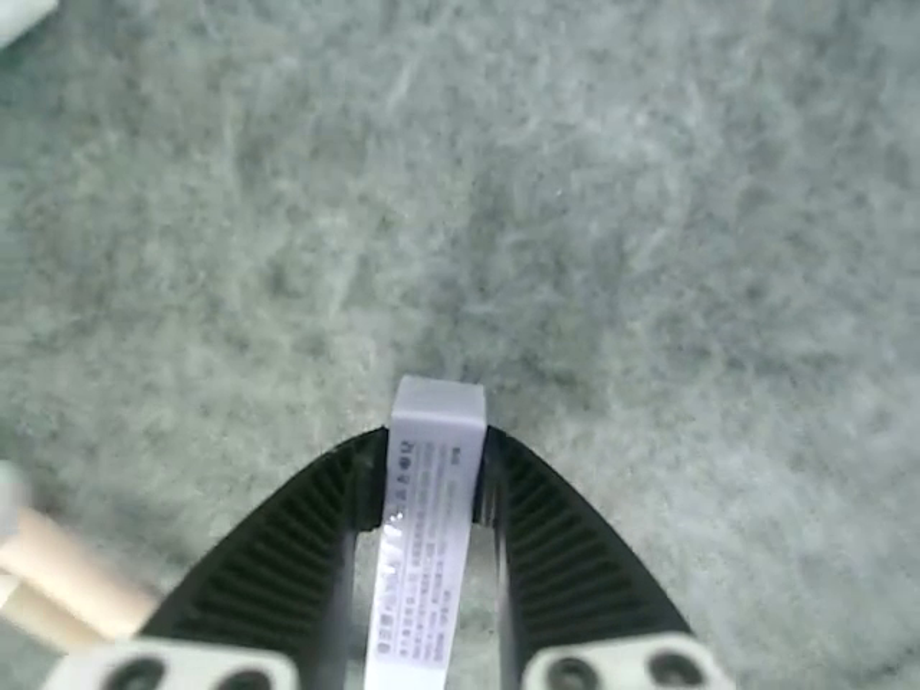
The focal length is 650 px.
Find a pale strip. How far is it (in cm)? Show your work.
Location: (420, 546)
Endpoints: (381, 531), (467, 542)
Size in the image = √((467 − 381)² + (542 − 531)²) = 87 px
Real size ≈ 1.6 cm
Distance = focal length × real size / size in the image = 650 × 1.6 / 87 = 12.0 cm
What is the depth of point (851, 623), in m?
0.152
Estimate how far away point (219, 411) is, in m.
0.136
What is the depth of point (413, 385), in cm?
12.4
